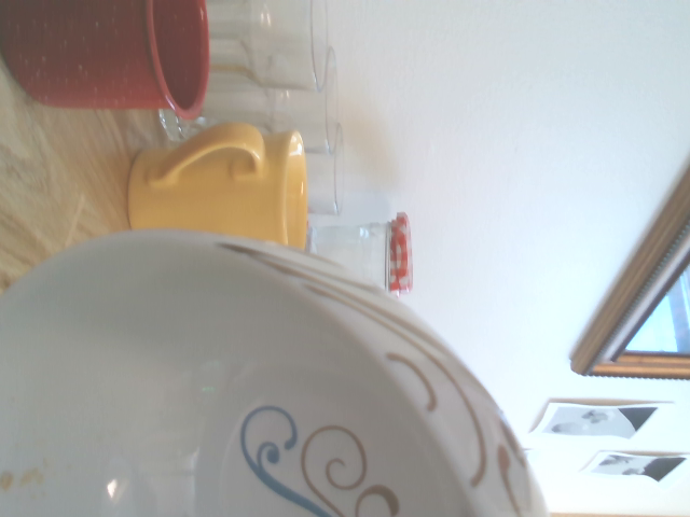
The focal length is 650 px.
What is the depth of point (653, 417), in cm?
100.5
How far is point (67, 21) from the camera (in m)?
0.298
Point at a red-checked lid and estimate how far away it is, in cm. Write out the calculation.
Pixel: (399, 255)
Edge pixels: (401, 212), (401, 292)
Apparent span = 292 - 212 = 80 px
Actual span: about 8.0 cm
Distance = focal length * actual span / apparent span = 650 * 8.0 / 80 = 65.0 cm
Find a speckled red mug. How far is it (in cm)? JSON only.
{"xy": [92, 55], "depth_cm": 30.6}
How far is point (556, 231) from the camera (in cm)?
72.4
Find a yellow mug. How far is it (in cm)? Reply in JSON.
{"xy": [217, 193], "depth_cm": 43.6}
